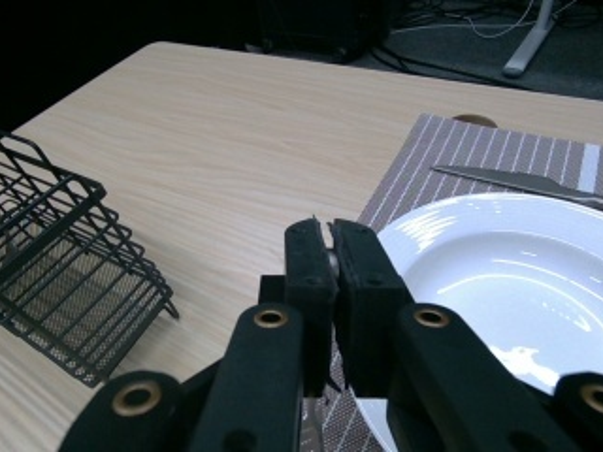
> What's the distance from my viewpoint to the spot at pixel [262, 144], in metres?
Around 0.445 m.
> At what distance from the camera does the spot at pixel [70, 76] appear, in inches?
It's 49.7 in away.
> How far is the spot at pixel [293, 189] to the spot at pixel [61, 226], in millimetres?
Looks like 221 mm.
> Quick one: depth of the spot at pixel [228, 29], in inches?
63.7 in.
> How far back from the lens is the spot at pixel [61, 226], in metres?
Its depth is about 0.204 m.
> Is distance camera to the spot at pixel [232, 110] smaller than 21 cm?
Nope.
